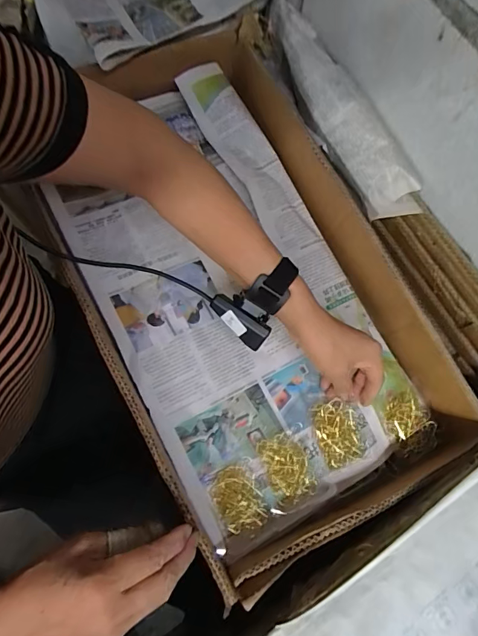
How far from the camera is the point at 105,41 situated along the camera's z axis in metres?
0.456

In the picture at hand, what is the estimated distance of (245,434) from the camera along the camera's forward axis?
45.7 centimetres

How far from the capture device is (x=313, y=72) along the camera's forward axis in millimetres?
546

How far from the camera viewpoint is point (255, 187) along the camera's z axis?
0.526m

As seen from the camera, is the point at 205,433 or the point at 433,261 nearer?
the point at 205,433

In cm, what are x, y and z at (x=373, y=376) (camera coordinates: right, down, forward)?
(14.3, 6.2, 43.8)

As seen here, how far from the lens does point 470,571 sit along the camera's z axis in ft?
1.174

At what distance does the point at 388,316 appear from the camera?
0.501 meters

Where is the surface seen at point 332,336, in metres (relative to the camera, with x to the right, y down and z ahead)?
(0.092, 0.019, 0.405)

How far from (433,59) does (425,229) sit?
8.09 inches

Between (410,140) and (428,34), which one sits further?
(410,140)

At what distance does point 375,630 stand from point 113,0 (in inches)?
28.21

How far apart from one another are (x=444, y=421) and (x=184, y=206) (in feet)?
1.246

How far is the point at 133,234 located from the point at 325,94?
12.34 inches

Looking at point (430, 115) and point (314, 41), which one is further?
point (314, 41)

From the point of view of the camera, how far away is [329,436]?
0.458 m

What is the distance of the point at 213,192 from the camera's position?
14.63 inches

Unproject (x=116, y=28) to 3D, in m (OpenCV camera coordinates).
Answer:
(-0.141, -0.334, 0.479)

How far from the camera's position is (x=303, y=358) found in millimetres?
486

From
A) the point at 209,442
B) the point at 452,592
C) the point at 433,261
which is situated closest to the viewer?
the point at 452,592

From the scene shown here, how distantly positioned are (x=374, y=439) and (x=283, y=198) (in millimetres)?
315

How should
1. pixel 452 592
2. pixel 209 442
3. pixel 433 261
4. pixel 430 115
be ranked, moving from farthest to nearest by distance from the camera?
pixel 433 261
pixel 430 115
pixel 209 442
pixel 452 592

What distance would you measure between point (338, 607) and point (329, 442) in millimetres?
155
